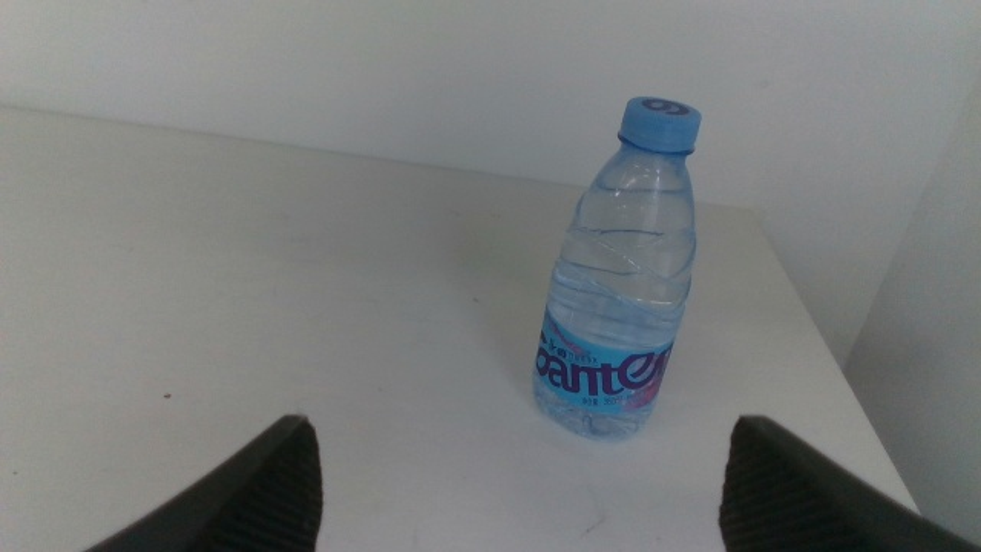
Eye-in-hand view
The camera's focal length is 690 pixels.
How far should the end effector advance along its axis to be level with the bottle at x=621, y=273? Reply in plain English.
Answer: To be level with the bottle at x=621, y=273, the gripper must still advance 0.183 meters.
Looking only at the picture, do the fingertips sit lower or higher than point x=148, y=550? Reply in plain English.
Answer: The fingertips are higher in the picture.
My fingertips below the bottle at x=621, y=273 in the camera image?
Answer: Yes.
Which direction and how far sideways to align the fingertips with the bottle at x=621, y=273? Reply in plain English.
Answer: The lateral move that lines the hand up with the bottle at x=621, y=273 is 0.051 meters to the right.
